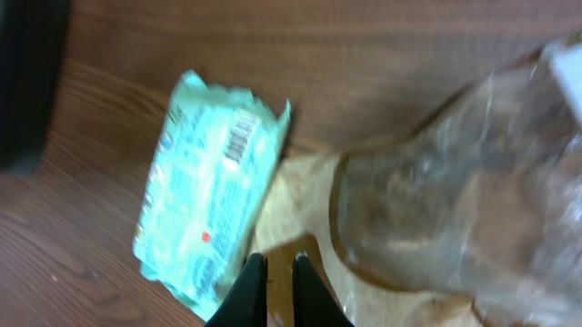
the spot at (316,15) distance to camera: 156 millimetres
measured distance the spot at (429,177) to the spot at (316,15): 102 millimetres
Euclidean the spot at (24,309)–the spot at (346,113): 364 millimetres
the spot at (429,177) distance to camera: 112 millimetres
the spot at (374,304) distance from the spot at (350,286): 11 millimetres
the spot at (346,113) vs the spot at (374,304) closest: the spot at (374,304)
